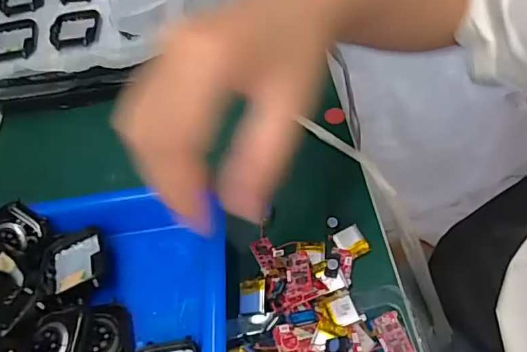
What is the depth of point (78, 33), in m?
0.394
